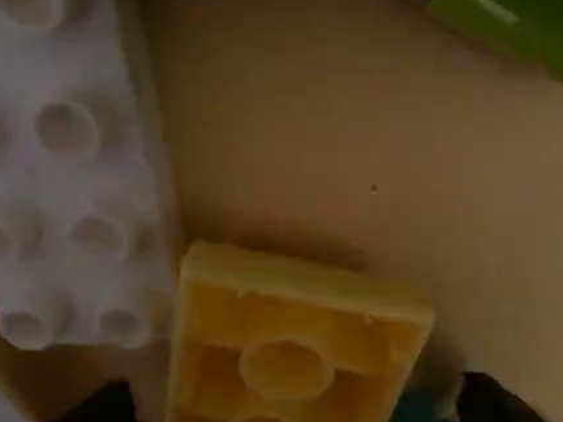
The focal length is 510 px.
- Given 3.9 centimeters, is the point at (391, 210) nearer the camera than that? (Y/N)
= N
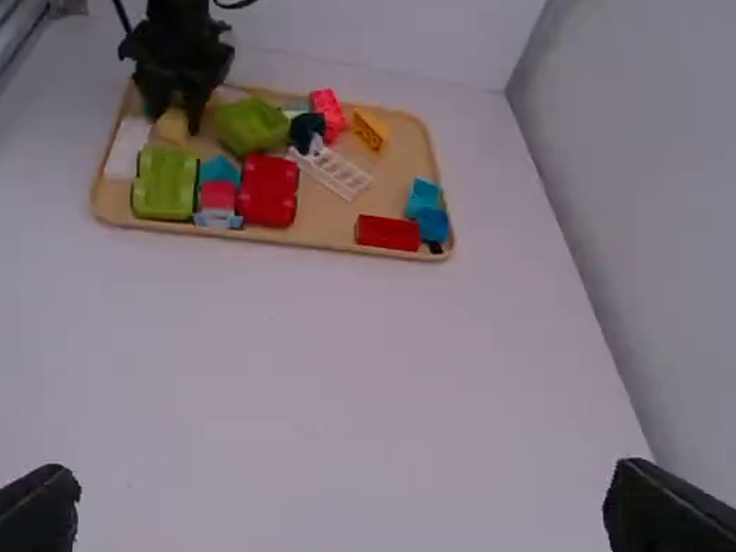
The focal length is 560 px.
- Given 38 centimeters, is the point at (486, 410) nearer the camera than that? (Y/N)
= N
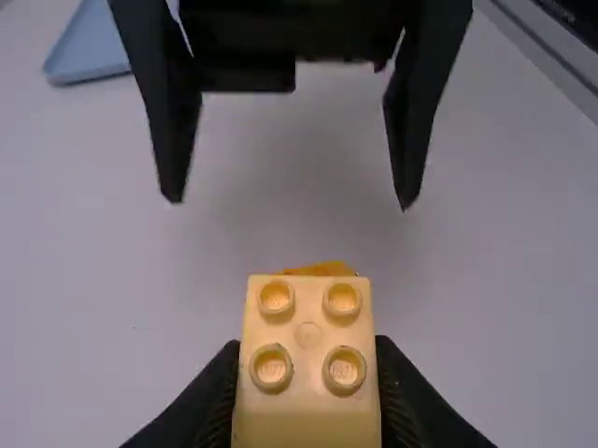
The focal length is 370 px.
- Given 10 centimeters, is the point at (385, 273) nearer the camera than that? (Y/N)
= N
